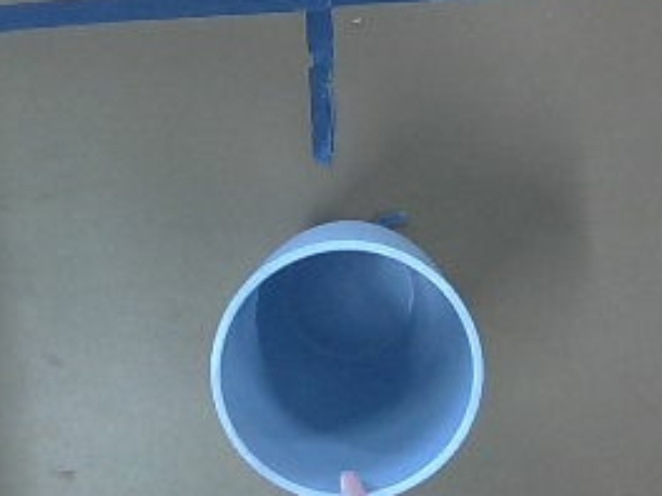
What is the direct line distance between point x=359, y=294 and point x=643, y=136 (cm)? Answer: I get 12.0 cm.
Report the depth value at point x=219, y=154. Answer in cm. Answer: 44.1 cm.
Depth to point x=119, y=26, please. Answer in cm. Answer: Its depth is about 43.7 cm.
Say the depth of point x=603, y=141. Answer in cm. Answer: It's roughly 43.0 cm from the lens.
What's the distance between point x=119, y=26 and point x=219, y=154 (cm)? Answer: I'd say 6.2 cm.
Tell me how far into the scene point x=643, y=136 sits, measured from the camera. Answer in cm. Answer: It's 42.8 cm away.
